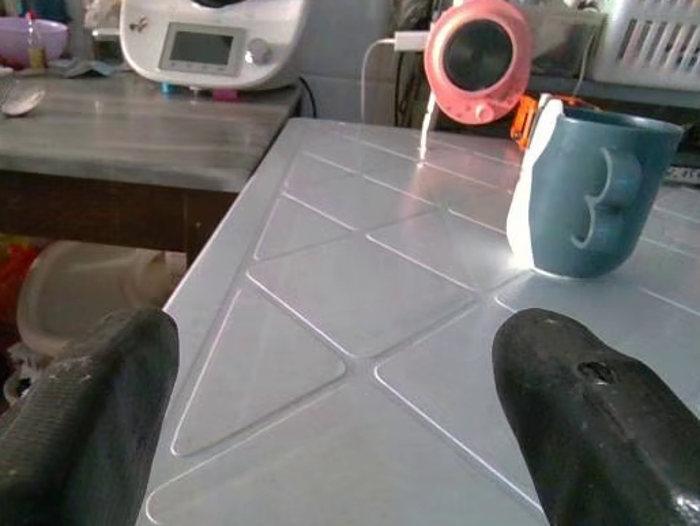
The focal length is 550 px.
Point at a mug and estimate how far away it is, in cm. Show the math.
Pixel: (594, 165)
Edge pixels: (520, 170), (648, 210)
Span in the image = sqrt((648 - 520)**2 + (210 - 170)**2) = 134 px
Actual span ~ 7.2 cm
Distance from the camera = focal length * actual span / span in the image = 550 * 7.2 / 134 = 29.6 cm
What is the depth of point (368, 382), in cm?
22.2
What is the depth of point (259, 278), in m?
0.30
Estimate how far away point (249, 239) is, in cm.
34.7
